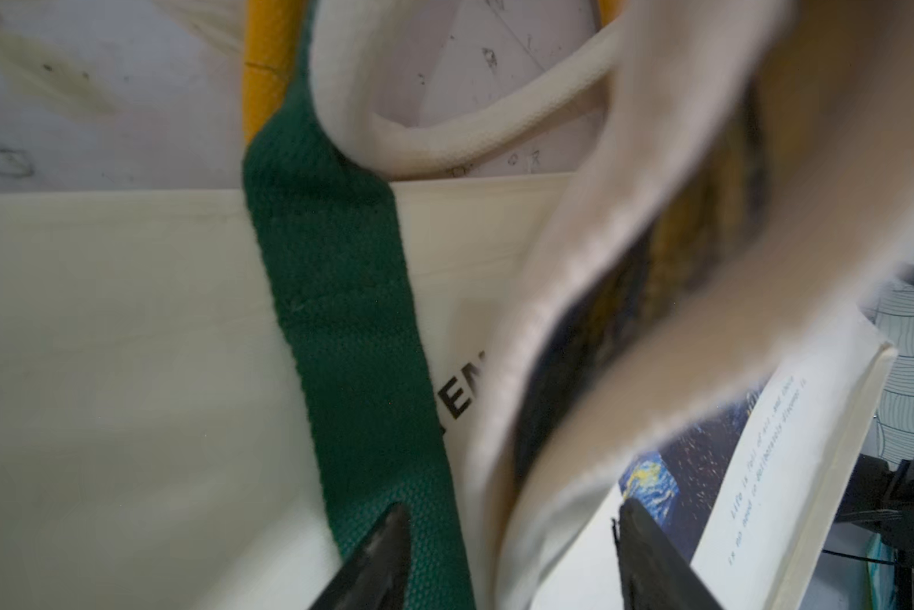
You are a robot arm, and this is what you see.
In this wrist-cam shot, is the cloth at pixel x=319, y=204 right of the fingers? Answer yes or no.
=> No.
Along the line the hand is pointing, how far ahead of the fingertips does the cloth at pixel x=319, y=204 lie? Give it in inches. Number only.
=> 1.6
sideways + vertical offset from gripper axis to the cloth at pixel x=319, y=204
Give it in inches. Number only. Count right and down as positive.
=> (-2.0, -2.5)
